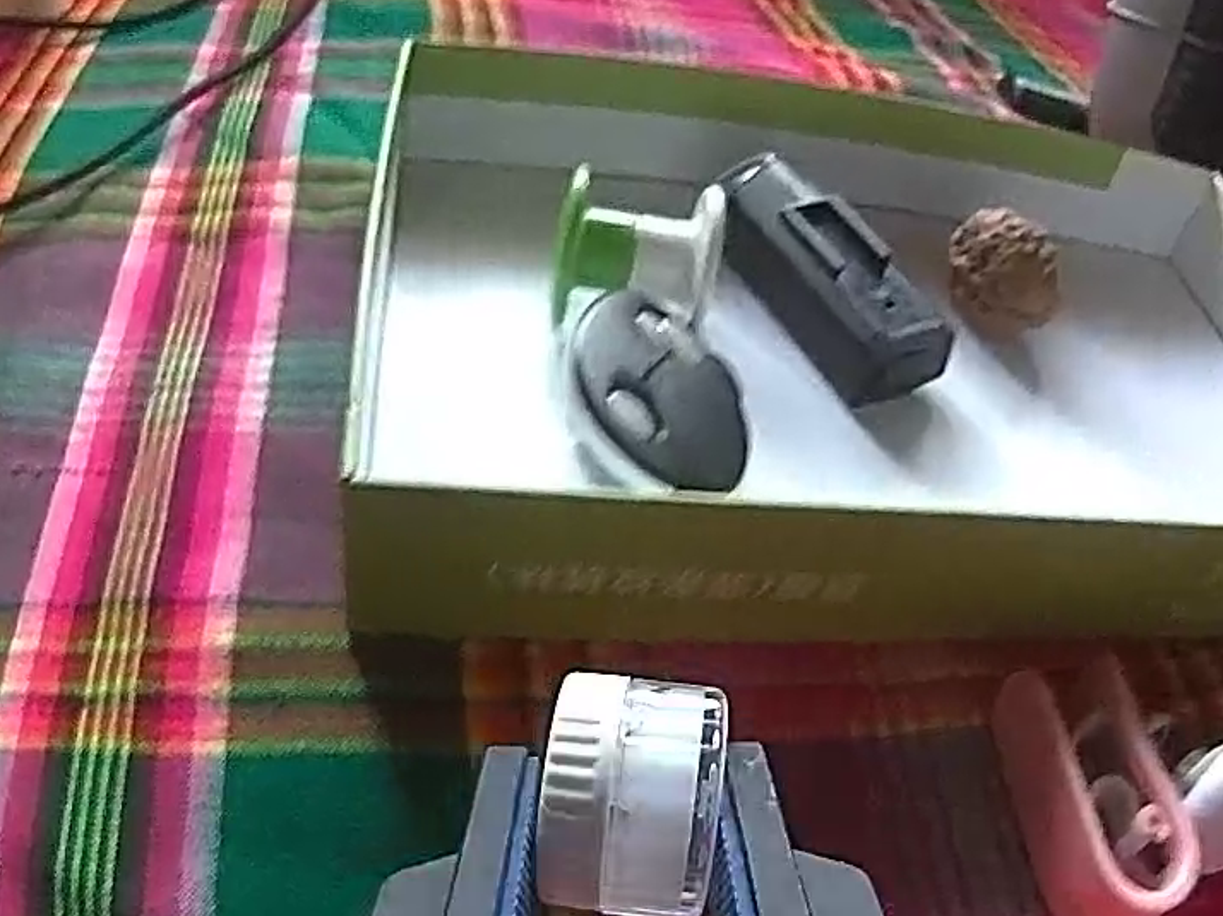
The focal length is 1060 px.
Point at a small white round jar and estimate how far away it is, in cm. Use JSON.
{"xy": [634, 797], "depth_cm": 10.6}
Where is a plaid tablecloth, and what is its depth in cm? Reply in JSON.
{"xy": [74, 716], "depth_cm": 14.4}
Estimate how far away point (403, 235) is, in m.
0.232
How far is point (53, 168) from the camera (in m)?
0.234
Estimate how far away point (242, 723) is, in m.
0.149
